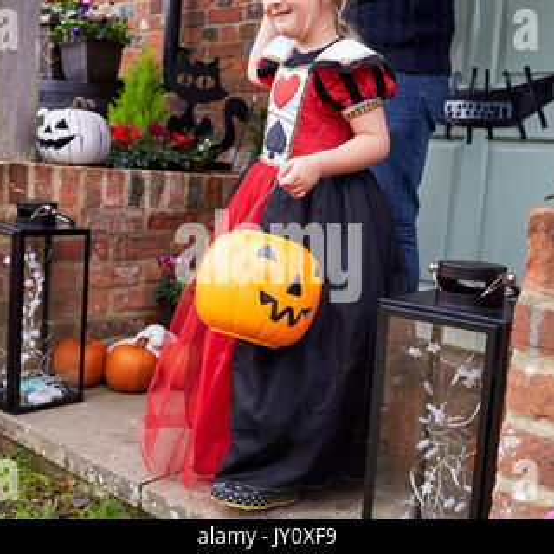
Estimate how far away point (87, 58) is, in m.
3.76
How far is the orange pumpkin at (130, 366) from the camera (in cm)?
252.3
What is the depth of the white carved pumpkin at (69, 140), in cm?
258.4
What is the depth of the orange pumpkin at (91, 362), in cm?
239.8
